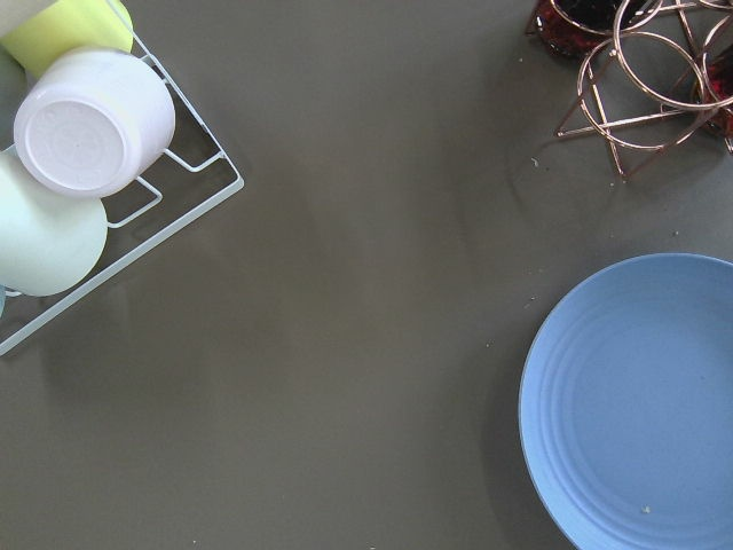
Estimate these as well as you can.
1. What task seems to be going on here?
It isn't certain, but it may be moving dishes to or from a rack.
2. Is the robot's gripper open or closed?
It can't be told, because no gripper is visible in the photo.
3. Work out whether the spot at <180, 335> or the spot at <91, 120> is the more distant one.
the spot at <180, 335>
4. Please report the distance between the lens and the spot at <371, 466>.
380 millimetres
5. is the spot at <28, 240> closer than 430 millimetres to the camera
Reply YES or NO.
YES
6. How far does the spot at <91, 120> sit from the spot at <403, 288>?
231 millimetres
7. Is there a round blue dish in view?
Yes, on the right side.
